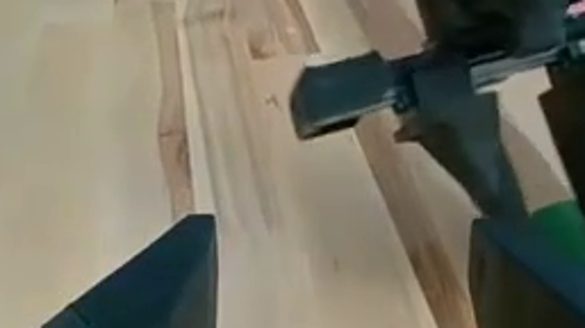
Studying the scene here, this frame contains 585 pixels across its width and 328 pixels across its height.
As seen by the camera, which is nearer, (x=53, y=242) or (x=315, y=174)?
(x=53, y=242)

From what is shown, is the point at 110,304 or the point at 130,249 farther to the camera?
the point at 130,249

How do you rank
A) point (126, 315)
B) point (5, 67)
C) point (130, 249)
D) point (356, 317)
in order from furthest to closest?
point (5, 67) → point (130, 249) → point (356, 317) → point (126, 315)

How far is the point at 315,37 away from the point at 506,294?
0.397 meters

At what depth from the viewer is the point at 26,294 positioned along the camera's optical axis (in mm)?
306

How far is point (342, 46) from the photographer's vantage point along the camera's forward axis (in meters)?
0.470

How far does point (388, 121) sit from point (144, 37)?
0.179 m

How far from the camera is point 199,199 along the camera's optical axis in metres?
0.352

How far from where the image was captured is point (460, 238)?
0.329m

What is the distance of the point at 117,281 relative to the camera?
83 mm

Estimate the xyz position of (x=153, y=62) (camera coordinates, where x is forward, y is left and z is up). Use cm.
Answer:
(45.7, 8.6, 6.3)

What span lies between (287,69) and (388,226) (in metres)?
0.147

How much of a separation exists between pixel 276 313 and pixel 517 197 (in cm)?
10.6

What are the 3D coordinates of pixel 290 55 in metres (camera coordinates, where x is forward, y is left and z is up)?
(0.460, 0.001, 0.068)

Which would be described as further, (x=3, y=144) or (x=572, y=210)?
(x=3, y=144)

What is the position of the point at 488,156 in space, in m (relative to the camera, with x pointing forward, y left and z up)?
(0.289, -0.076, 0.003)

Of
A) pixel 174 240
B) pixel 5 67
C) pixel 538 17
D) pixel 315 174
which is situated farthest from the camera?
pixel 5 67

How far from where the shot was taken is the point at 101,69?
0.450 metres

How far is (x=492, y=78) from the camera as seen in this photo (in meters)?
0.300

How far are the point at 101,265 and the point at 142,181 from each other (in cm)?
5.8

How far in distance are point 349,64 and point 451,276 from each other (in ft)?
0.331

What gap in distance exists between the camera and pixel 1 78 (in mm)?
443

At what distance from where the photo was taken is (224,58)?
0.458 meters
